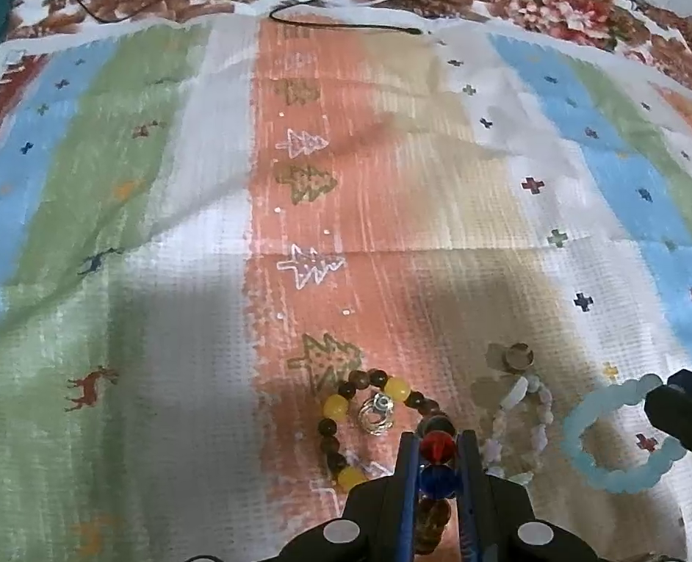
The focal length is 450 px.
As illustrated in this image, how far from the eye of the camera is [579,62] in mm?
575

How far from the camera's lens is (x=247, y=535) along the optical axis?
0.187 metres

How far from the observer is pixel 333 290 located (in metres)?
0.280

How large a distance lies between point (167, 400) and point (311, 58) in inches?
14.53

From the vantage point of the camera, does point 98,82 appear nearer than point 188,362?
No

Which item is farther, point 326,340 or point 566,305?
point 566,305

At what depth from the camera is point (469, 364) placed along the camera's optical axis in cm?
25.7

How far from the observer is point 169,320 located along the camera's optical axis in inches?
10.06

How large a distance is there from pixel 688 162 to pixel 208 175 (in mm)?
579

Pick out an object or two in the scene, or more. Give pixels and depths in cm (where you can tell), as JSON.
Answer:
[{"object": "pale blue bracelet", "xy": [605, 439]}, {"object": "striped cloth", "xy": [150, 235], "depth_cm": 27.4}]

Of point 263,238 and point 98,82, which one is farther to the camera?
point 98,82

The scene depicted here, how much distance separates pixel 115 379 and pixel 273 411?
9.5cm

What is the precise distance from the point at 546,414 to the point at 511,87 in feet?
1.292

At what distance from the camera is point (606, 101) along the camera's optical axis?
51.4 cm

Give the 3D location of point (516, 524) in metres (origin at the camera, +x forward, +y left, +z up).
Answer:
(0.072, -0.031, -0.046)

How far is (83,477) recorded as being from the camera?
0.636ft

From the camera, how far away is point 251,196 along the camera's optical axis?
29.9 cm

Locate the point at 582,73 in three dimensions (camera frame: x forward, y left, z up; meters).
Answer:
(0.551, -0.327, 0.320)
